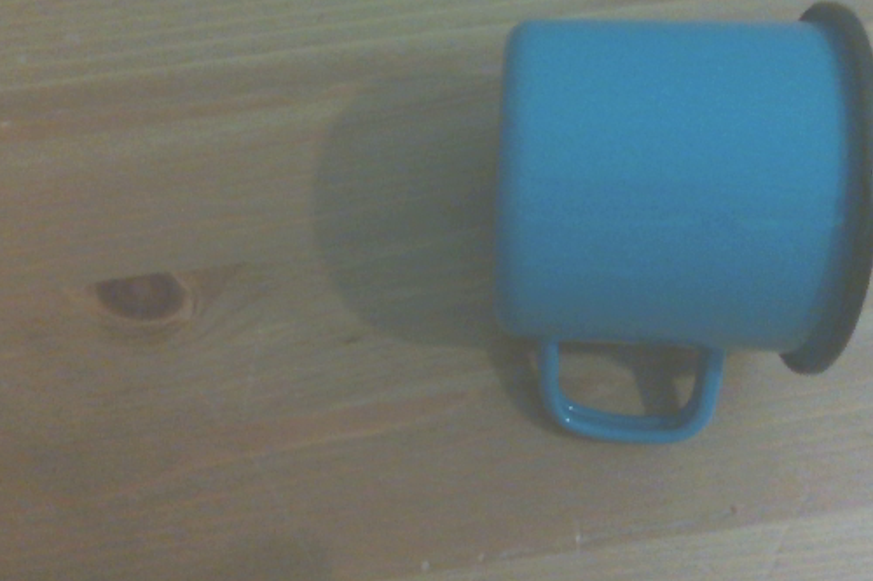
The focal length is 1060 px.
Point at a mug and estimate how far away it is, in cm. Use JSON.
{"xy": [690, 168], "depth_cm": 23.4}
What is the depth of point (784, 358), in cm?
26.8
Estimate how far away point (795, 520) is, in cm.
28.7
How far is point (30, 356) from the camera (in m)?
0.30
